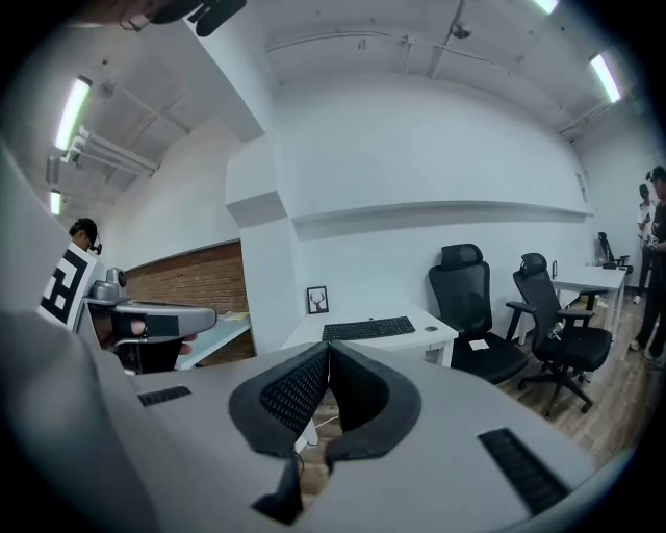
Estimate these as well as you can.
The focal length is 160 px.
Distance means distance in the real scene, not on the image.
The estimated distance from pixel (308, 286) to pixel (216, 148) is sixty-four inches.
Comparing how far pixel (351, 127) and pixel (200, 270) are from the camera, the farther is pixel (200, 270).
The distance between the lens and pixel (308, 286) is forty-seven inches.
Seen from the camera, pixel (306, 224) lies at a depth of forty-eight inches.
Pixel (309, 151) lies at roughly forty-one inches from the camera.
